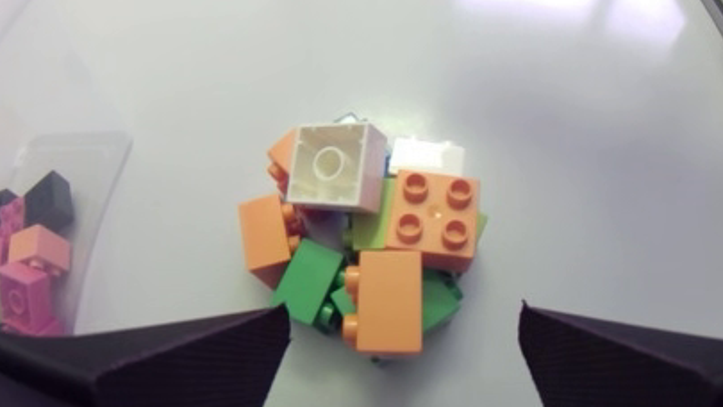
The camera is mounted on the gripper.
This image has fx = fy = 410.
I'm wondering how far the spot at (418, 9) is from the spot at (720, 29). In centimetres, please. A rough figure will do.
Around 30 centimeters

I'm wondering how far the spot at (181, 109) is from the spot at (711, 229). In centimetres, please. A rough figure will do.
Around 34 centimeters

I'm wondering how far the spot at (563, 18) is from the spot at (116, 231). In centimetres, please. A rough figure will do.
Around 34 centimeters

what is distance of the spot at (563, 18) to the camera
In centimetres, please. A rough figure will do.
Around 25 centimeters

Depth of the spot at (418, 9) from the viewer (centimetres)? A rough figure will do.
Around 26 centimeters

